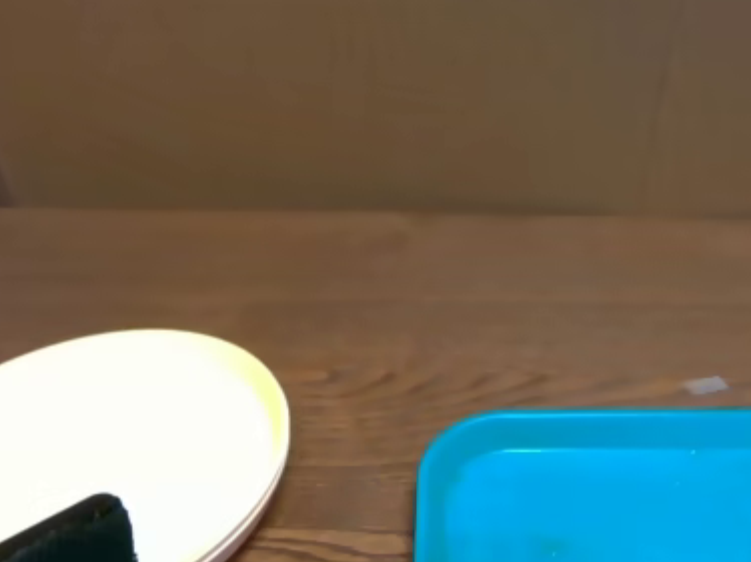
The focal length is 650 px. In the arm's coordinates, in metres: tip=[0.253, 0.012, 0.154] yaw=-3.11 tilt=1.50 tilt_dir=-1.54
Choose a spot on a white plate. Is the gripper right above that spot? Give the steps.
White plate: pixel (135, 415)
Going straight down, the gripper lands: below the image
Gap right in the image: about -0.170 m
Gap up in the image: about 0.210 m
Image right, in the arm's axes = (cos(yaw), sin(yaw)) = (cos(-3.11), sin(-3.11)) = (-1.000, -0.032)
Image up, in the arm's axes = (-sin(yaw), cos(yaw)) = (0.032, -1.000)
Move = gap right * image right + gap up * image up = -0.170 * (-1.000, -0.032) + 0.210 * (0.032, -1.000) = (0.177, -0.205) m
New position = tip + move = (0.253, 0.012) + (0.177, -0.205) = (0.430, -0.193) m
Length of the move = sqrt(0.177^2 + (-0.205)^2) = 0.271 m
Lined up (within 0.02 m)? 0.271 >= 0.02, so no
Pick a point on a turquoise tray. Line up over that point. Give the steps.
Turquoise tray: pixel (593, 509)
Going straight down, the gripper lands: below the image
Gap right in the image: about 0.072 m
Gap up in the image: about 0.151 m
Image right, in the arm's axes = (cos(yaw), sin(yaw)) = (cos(-3.11), sin(-3.11)) = (-1.000, -0.032)
Image up, in the arm's axes = (-sin(yaw), cos(yaw)) = (0.032, -1.000)
Move = gap right * image right + gap up * image up = 0.072 * (-1.000, -0.032) + 0.151 * (0.032, -1.000) = (-0.067, -0.153) m
New position = tip + move = (0.253, 0.012) + (-0.067, -0.153) = (0.186, -0.141) m
Length of the move = sqrt((-0.067)^2 + (-0.153)^2) = 0.167 m
Already lined up (within 0.02 m)? 0.167 >= 0.02, so no
